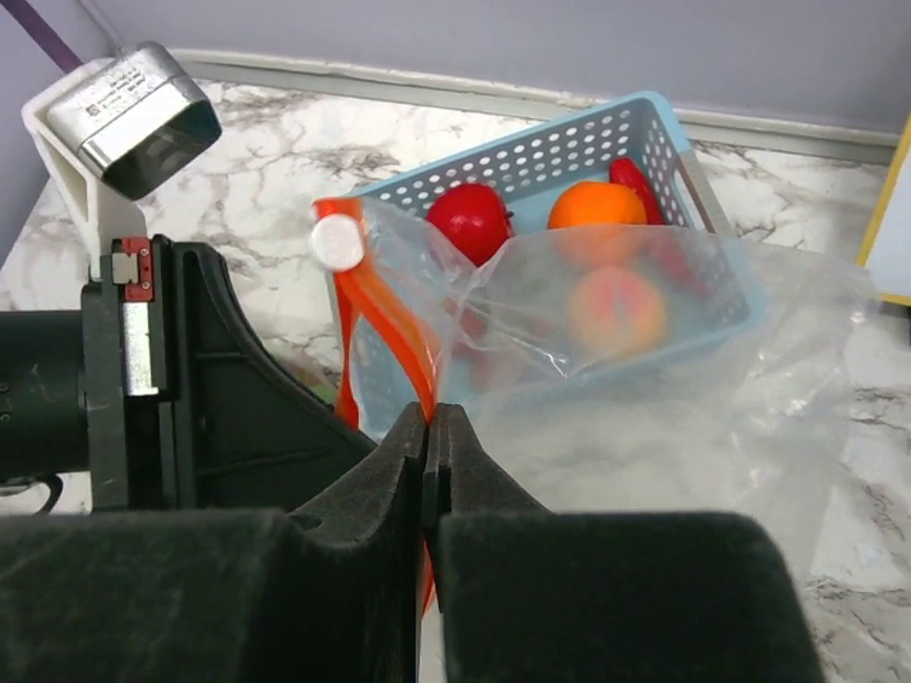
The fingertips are 32.2 centimeters off the table.
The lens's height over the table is 46.5 centimeters.
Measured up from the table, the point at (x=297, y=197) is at 0.0 centimeters.
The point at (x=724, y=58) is 5.5 centimeters above the table.
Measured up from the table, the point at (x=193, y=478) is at 30.0 centimeters.
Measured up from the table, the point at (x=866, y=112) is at 1.6 centimeters.
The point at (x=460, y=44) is 4.0 centimeters above the table.
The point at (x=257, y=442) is 28.5 centimeters above the table.
